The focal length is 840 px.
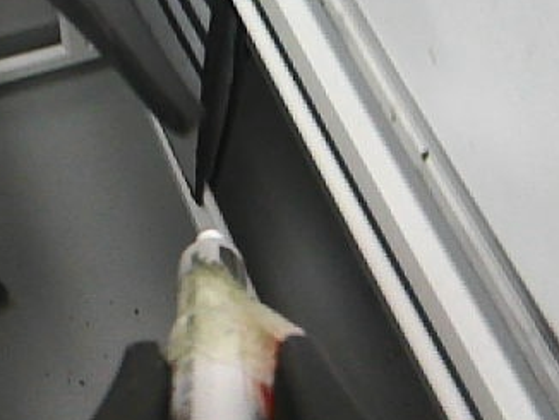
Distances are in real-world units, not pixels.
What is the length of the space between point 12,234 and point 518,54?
1.042 metres

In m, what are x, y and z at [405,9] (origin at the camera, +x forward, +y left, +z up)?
(0.303, -0.045, 0.072)

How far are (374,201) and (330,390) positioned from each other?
279 millimetres

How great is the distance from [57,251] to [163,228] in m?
0.155

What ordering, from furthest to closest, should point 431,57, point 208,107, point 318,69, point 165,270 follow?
point 165,270, point 208,107, point 318,69, point 431,57

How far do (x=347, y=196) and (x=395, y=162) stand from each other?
0.058 metres

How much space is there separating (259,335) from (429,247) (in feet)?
0.760

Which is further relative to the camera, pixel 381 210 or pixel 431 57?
pixel 381 210

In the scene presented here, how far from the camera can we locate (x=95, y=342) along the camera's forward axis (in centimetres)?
112.8

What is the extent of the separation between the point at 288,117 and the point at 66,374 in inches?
28.68

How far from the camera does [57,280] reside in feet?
3.817

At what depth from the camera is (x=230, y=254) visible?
0.175 metres

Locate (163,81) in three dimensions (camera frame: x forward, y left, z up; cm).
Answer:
(16.7, 2.3, 2.6)

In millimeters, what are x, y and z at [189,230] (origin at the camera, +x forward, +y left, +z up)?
(1221, 132, -30)

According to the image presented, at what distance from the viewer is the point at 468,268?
33.8cm

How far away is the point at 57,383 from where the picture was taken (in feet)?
3.583

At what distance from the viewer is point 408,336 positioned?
399 millimetres

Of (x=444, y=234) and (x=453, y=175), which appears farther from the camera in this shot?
(x=444, y=234)

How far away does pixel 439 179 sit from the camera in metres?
0.316

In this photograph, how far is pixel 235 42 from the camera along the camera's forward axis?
1.727 feet

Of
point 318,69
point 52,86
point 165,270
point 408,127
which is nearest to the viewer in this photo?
point 408,127

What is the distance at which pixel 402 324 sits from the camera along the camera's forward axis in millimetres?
401

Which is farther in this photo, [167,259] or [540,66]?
[167,259]
